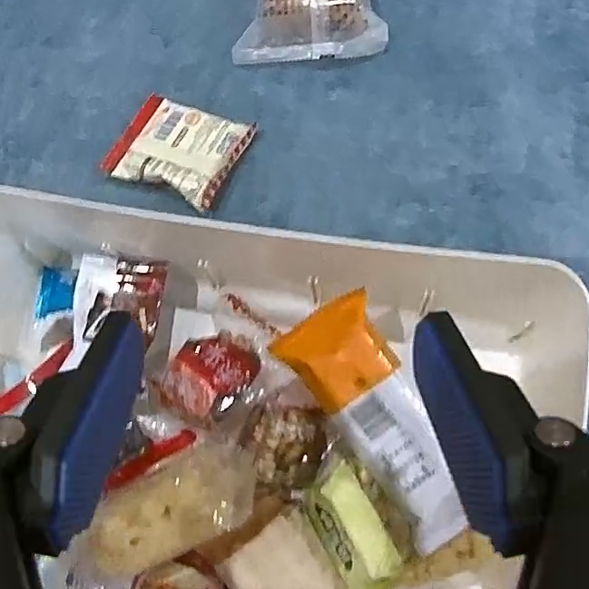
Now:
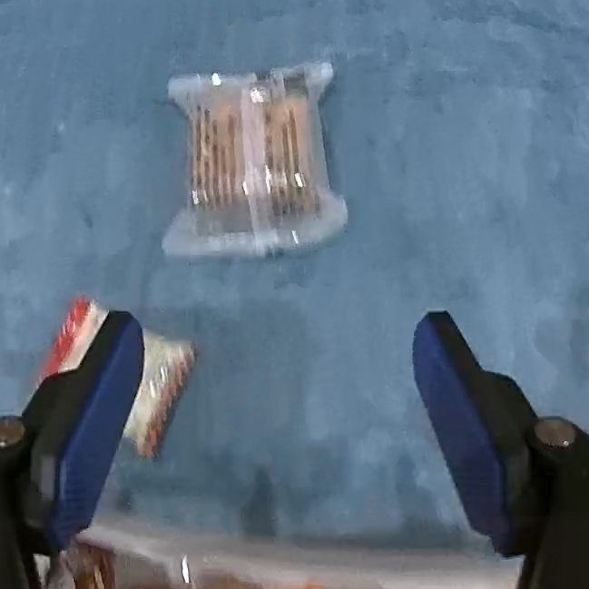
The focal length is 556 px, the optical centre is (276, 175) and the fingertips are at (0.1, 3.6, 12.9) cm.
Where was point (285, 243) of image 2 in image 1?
[337, 52]
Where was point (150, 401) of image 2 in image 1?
[211, 161]
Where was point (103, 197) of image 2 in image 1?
[180, 25]
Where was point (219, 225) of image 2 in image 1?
[281, 39]
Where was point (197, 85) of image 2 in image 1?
out of view
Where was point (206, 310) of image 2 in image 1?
[266, 103]
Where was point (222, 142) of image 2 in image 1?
out of view
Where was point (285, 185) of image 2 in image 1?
[341, 4]
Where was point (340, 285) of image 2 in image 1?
[381, 89]
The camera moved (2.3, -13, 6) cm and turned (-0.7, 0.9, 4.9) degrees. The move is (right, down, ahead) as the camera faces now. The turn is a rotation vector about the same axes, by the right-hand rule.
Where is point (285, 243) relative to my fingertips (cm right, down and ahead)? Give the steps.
Same point in image 1: (337, 52)
Lens distortion: small
With the camera's turn undone = (337, 52) rotated by (0.7, -0.9, -4.9) degrees = (317, 41)
Parallax in y = 41 - 243 = -202 px
Pixels from centre = 41 - 175 = -134 px
Depth = (focal length × move down - pixels from centre × move ahead) / parallax = (556 × (-13) - (-134) × 6) / (-202) = (-7228 - (-804)) / (-202) = -6424 / (-202) = 31.8 cm
Right of the camera = (x - centre x) × depth / focal length = (285 - 276) × 31.8 / 556 = 0.5 cm
Down from the camera = (y - centre y) × depth / focal length = (243 - 175) × 31.8 / 556 = 3.9 cm
From the fingertips = (right, down, depth) - fingertips = (0.5, 3.9, 31.8) - (0.1, 3.6, 12.9) = (0.4, 0.3, 18.9) cm
Between the fingers? no
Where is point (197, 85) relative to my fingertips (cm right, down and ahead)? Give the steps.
Same point in image 1: out of view, so can't triangulate
Depth ≈ 34.5 cm
Right of the camera ≈ -5.0 cm
Down from the camera ≈ -5.7 cm
From the fingertips = (right, down, depth) - fingertips = (-5.0, -5.7, 34.5) - (0.1, 3.6, 12.9) = (-5.1, -9.3, 21.6) cm
Between the fingers? no
